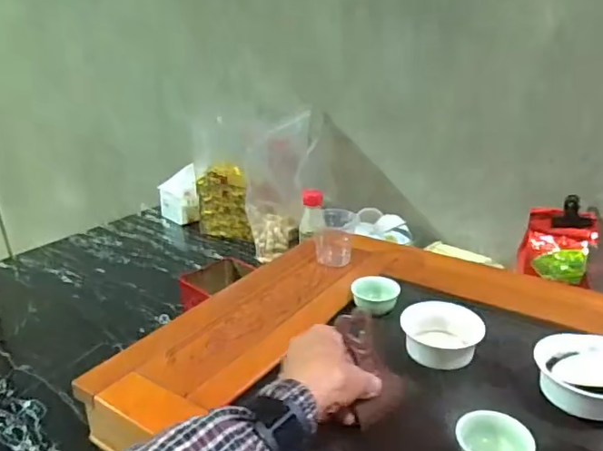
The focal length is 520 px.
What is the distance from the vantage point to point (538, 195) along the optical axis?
78.9 centimetres

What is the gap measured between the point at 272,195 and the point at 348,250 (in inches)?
10.00

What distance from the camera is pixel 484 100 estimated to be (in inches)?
31.70

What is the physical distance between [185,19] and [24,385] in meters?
0.822

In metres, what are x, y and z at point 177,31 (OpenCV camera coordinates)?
(-0.276, -0.433, 1.167)

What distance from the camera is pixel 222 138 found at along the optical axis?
1.027 meters

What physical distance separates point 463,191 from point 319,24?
15.38 inches

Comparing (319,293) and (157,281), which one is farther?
(157,281)

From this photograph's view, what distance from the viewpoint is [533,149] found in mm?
781

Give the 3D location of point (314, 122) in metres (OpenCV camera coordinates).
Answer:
(0.025, -0.194, 0.989)

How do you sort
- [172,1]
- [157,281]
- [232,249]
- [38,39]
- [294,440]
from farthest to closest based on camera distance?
[38,39]
[172,1]
[232,249]
[157,281]
[294,440]

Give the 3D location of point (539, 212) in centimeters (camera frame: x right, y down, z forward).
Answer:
(34.6, -1.8, 76.1)

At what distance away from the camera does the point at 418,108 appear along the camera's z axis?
86.4cm

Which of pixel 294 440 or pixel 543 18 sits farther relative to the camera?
pixel 543 18

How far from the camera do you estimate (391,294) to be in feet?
2.034

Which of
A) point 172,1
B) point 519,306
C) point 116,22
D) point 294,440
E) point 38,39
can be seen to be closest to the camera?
point 294,440

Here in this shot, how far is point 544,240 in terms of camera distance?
0.760 m

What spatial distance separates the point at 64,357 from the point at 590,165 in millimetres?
760

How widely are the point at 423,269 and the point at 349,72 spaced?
1.324 feet

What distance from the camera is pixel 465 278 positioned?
689mm

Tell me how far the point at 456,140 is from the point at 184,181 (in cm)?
57.0

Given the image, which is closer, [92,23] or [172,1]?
[172,1]

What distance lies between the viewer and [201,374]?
0.506m
